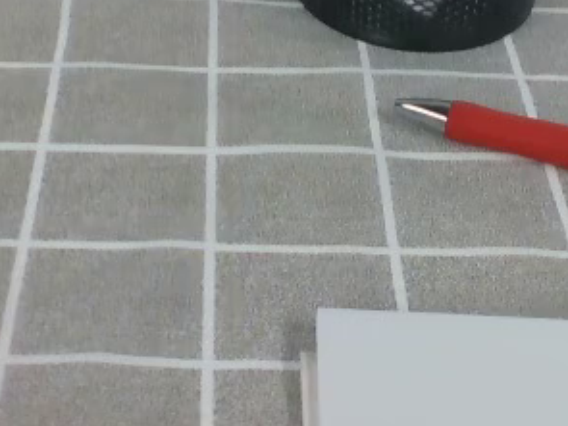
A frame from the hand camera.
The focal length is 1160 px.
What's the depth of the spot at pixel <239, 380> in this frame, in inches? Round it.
About 11 inches.
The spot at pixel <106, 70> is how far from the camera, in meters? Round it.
The depth is 0.36 meters.
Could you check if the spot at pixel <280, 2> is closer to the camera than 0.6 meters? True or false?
True.
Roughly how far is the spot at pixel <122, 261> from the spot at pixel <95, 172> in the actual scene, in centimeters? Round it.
The distance is about 4 centimeters.
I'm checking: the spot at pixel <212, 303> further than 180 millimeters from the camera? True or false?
True.
